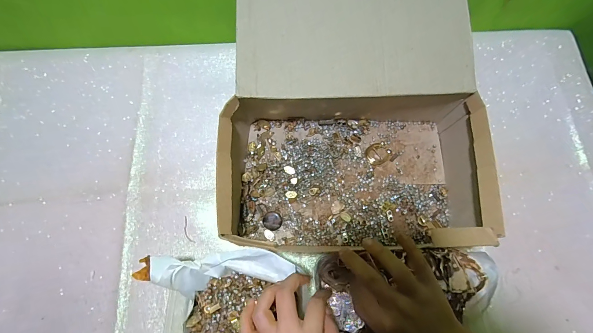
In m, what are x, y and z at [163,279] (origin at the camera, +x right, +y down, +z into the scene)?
(-0.150, 0.128, 0.332)

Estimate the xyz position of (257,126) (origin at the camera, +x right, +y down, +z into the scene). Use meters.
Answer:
(-0.065, -0.066, 0.484)

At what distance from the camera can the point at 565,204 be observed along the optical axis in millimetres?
442

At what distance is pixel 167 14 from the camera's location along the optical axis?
1.594 ft

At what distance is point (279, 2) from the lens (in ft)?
1.348

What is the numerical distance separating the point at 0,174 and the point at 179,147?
27.1 centimetres

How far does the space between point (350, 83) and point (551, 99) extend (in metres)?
0.365

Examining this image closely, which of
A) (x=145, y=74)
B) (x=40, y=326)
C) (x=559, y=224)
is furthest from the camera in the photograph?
(x=145, y=74)

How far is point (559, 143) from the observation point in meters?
0.463

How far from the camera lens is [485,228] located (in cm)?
33.2

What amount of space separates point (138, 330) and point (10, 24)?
504mm

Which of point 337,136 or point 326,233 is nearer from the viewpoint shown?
point 326,233

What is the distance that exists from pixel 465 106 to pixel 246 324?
1.276ft

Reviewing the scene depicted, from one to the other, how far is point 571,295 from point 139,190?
2.113 ft

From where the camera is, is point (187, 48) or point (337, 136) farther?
point (187, 48)

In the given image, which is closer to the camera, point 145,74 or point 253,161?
point 253,161

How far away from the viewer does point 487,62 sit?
0.512 meters

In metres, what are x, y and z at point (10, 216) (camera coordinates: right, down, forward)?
(-0.427, 0.075, 0.436)

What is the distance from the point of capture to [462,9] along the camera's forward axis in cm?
39.5

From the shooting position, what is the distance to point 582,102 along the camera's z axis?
1.561 ft

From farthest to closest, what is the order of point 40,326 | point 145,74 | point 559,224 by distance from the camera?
point 145,74
point 559,224
point 40,326

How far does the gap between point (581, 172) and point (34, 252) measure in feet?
2.671

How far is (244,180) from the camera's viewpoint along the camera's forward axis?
1.473ft
